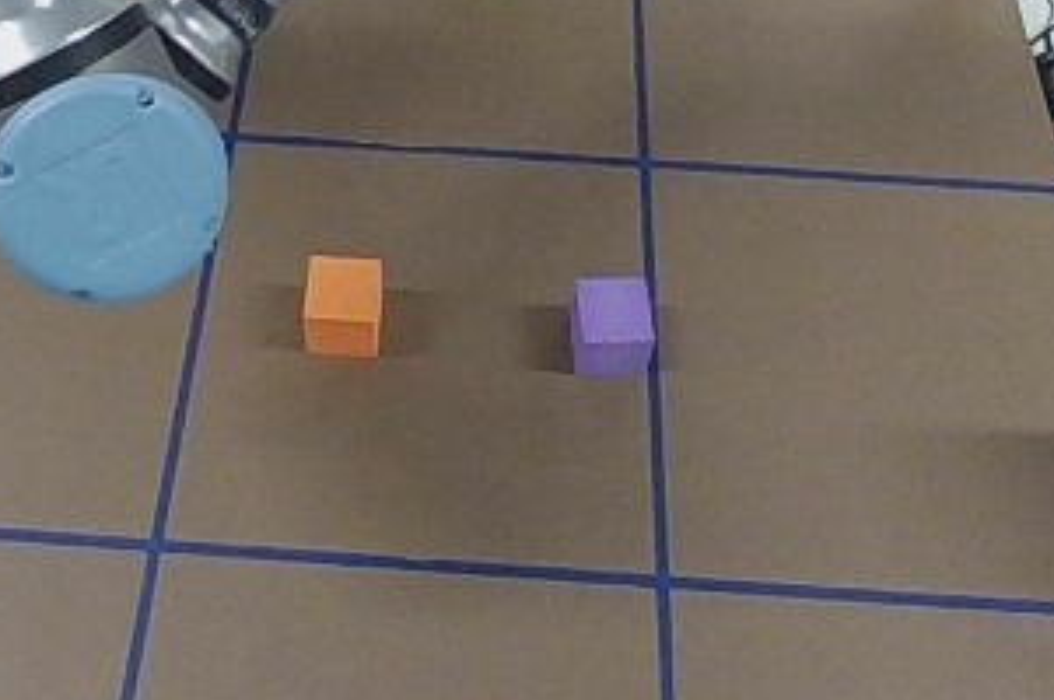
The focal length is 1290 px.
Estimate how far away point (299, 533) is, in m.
1.022
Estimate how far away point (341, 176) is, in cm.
121.9
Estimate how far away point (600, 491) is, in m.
1.044
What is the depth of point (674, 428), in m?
1.076
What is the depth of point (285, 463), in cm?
105.9
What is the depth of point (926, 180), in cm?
122.1
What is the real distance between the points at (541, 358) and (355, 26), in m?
0.416
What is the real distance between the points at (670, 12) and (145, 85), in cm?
85.0
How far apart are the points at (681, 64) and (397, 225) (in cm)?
34.6
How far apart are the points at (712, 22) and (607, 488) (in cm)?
52.7
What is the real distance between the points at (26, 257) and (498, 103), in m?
0.724
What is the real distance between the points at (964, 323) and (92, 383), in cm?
75.7
